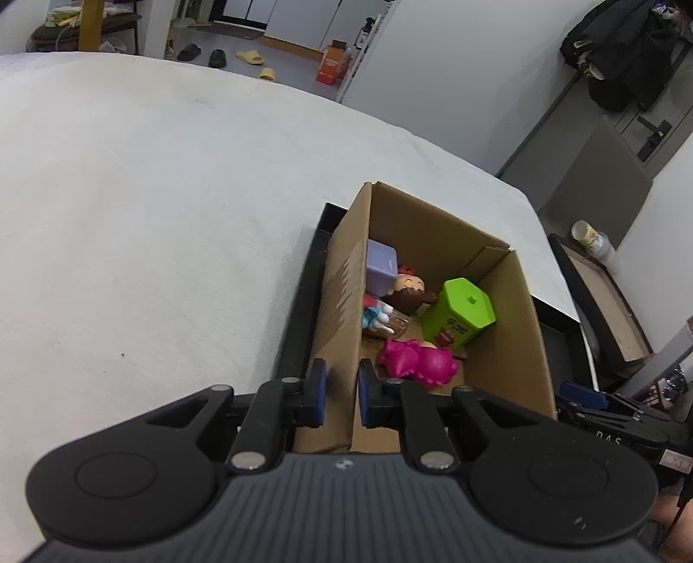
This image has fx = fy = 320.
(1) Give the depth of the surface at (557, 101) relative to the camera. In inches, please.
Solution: 45 inches
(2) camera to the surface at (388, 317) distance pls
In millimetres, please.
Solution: 245 millimetres
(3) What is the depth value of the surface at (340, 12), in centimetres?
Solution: 173 centimetres
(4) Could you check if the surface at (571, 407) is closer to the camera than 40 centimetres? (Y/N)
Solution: Y
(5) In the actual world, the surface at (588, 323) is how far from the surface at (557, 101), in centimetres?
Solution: 132 centimetres
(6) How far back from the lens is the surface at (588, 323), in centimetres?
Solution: 50 centimetres
